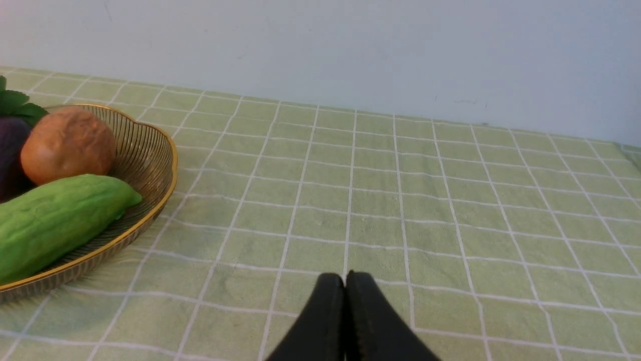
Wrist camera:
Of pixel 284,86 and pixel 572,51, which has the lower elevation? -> pixel 284,86
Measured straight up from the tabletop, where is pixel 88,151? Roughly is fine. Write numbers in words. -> two inches
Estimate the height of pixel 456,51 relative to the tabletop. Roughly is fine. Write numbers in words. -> four inches
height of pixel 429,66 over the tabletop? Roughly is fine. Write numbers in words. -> three inches
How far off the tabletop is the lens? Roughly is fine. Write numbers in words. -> eleven inches
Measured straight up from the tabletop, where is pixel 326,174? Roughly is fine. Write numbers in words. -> zero inches
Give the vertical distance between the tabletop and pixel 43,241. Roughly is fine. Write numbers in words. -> two inches
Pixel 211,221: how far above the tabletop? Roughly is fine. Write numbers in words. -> zero inches
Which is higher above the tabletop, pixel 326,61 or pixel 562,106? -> pixel 326,61
